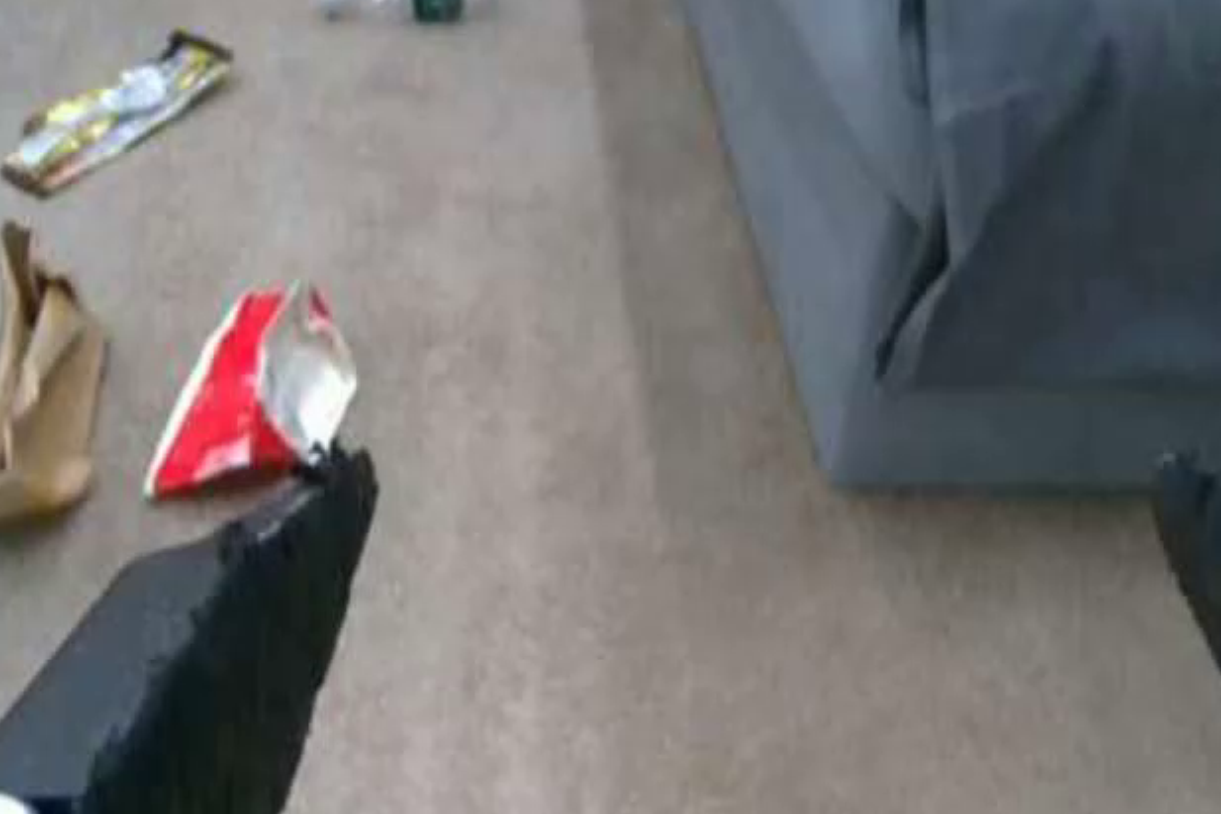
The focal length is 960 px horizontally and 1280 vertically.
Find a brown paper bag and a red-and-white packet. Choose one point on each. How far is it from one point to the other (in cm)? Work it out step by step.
Brown paper bag: at (18, 468), depth ≈ 52.4 cm
Red-and-white packet: at (270, 389), depth ≈ 59.8 cm
Difference in the image plane ≈ 11.4 cm
Depth difference = 59.8 − 52.4 = 7.4 cm
Straight-line distance = √(difference in the image plane² + depth difference²) = √(11.4² + 7.4²) = 13.6 cm
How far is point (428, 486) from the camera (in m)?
0.620
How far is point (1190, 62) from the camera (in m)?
0.474
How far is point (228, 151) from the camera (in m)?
0.826
